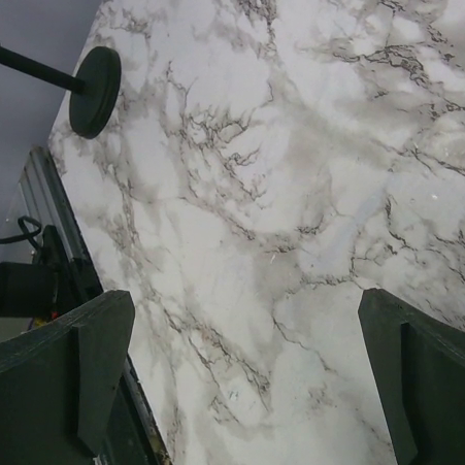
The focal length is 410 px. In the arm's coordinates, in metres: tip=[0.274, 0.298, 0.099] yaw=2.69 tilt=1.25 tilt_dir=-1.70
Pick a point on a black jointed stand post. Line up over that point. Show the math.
Black jointed stand post: pixel (93, 88)
Where the gripper would land: (361, 312)
Error right in the image: about -0.310 m
Error up in the image: about 0.274 m
Image right, in the arm's axes = (cos(yaw), sin(yaw)) = (cos(2.69), sin(2.69)) = (-0.900, 0.436)
Image up, in the arm's axes = (-sin(yaw), cos(yaw)) = (-0.436, -0.900)
Move = error right * image right + error up * image up = -0.310 * (-0.900, 0.436) + 0.274 * (-0.436, -0.900) = (0.160, -0.382) m
Goal = tip + move = (0.274, 0.298) + (0.160, -0.382) = (0.434, -0.084) m
Length of the move = sqrt(0.160^2 + (-0.382)^2) = 0.414 m
Already lined up (within 0.02 m)? 0.414 >= 0.02, so no
